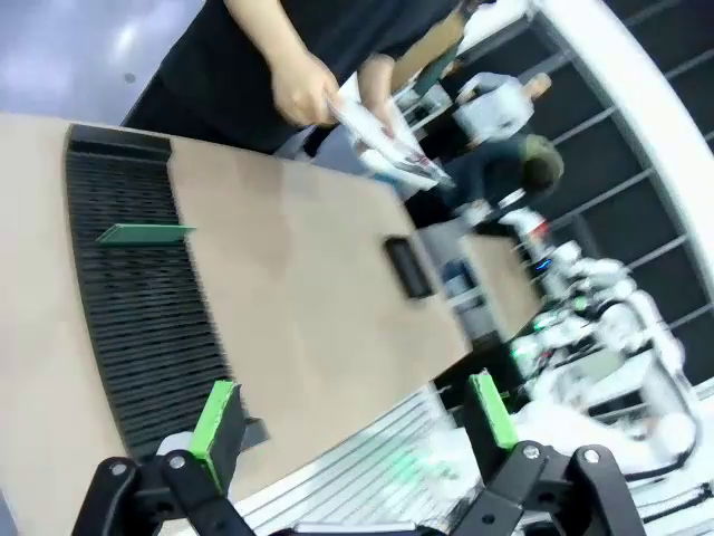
| depth at the rack at [140, 324] | 44.3 centimeters. |
| the PCB at [146, 233] to the rack at [140, 324] dist | 11.5 centimeters. |
| larger camera distance the PCB at [146, 233] or pixel [482, 256] | Pixel [482, 256]. |
| pixel [624, 520] depth value | 7.0 centimeters. |
| pixel [531, 298] to pixel [111, 372] straight line | 275.2 centimeters. |
